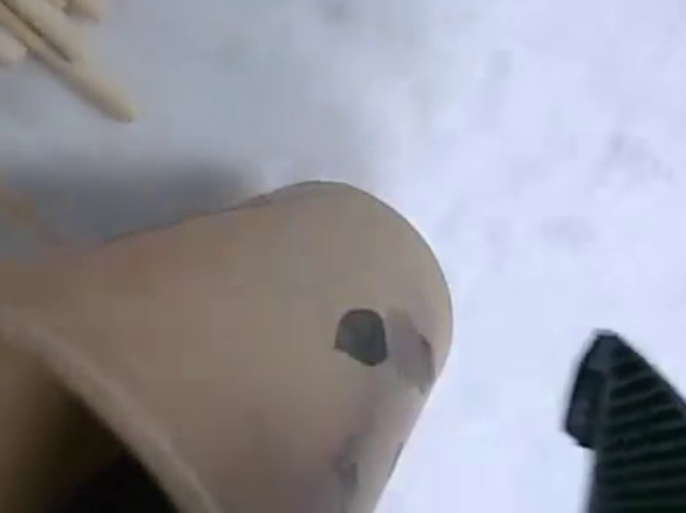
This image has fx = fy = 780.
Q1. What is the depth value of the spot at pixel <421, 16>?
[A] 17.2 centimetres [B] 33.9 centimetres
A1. A

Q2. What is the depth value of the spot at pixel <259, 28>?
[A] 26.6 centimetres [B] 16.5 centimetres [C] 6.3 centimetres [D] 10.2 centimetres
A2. B

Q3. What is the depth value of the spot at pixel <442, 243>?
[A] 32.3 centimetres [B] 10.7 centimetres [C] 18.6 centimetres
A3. C

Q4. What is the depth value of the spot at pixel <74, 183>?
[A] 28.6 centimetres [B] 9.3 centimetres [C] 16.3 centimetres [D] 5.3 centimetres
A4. C

